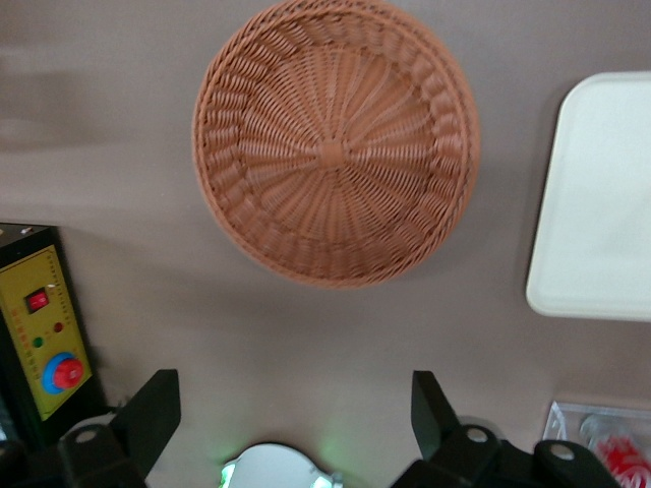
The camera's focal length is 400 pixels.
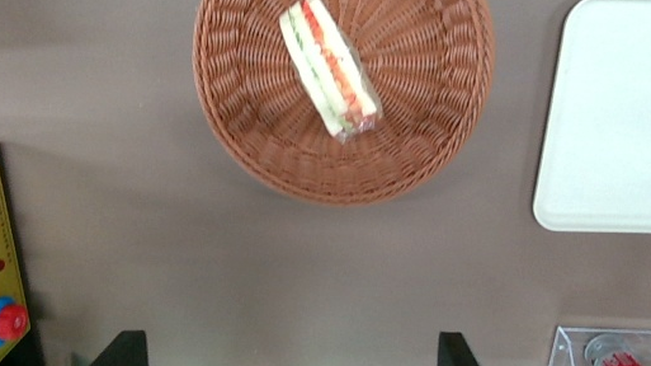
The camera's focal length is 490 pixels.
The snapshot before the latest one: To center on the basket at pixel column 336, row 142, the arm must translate right.
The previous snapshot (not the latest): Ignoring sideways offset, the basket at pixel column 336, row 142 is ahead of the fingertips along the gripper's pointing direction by 29.4 cm.
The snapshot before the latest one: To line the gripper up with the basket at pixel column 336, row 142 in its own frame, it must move 12.2 cm up.
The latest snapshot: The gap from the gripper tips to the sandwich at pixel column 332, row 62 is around 32.1 cm.
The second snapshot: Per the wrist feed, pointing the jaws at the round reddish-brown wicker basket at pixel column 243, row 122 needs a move up.
